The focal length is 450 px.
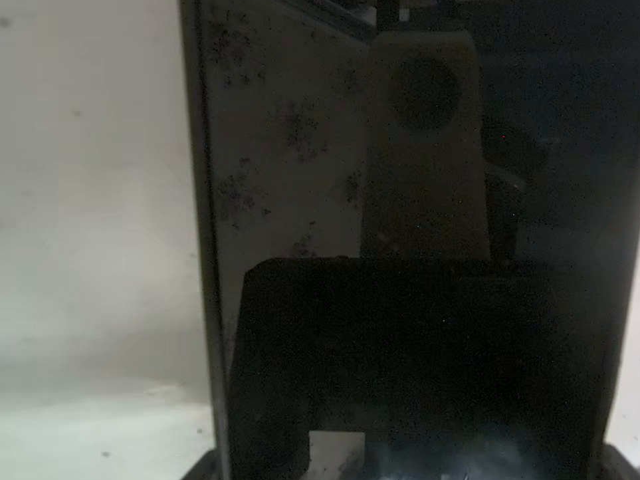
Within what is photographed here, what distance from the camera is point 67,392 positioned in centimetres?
10.7

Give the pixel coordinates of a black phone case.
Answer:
(189, 100)

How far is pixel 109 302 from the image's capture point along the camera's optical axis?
10.0 cm

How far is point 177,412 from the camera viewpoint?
11.5cm

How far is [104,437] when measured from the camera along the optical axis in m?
0.113

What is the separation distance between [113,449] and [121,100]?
74 mm

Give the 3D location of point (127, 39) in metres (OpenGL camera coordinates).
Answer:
(-0.030, 0.031, -0.081)

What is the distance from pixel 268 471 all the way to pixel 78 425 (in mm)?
48

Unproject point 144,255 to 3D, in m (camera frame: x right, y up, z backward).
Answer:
(-0.033, -0.003, -0.097)

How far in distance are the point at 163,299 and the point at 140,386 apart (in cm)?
2.1

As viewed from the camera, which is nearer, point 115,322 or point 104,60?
point 104,60

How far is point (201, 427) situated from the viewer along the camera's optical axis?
11.8 centimetres

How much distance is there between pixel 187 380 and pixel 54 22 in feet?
0.232

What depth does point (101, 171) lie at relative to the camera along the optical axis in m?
0.089

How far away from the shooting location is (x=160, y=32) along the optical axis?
0.266 ft

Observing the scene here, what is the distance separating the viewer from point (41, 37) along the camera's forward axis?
79 mm
